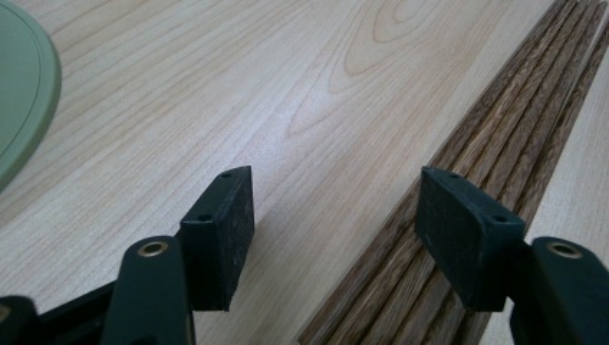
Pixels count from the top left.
Query: Distance from camera to the surface at column 89, row 259 minus distance to the surface at column 467, row 260: what is it? (in millimetres) No need to be exact. Write numbers in words.
Result: Thirty-two millimetres
Query: Distance from camera to the surface at column 208, row 166 minus distance to the surface at column 483, row 275: what is it? (in millimetres) No need to be exact. Write numbers in words.
Result: Fifty-five millimetres
Query: what is distance of the sticks near column 496, row 144 to the camera
(in millimetres) No need to be exact. Write numbers in words.
Result: One hundred thirty-two millimetres
Query: How far from the camera would you say the surface at column 292, row 62 is? (in millimetres) No need to be exact. Write numbers in words.
Result: One hundred fifty-one millimetres
Query: the depth at the surface at column 243, row 117? (in millimetres) No need to be exact. Write numbers in words.
Result: One hundred thirty-three millimetres
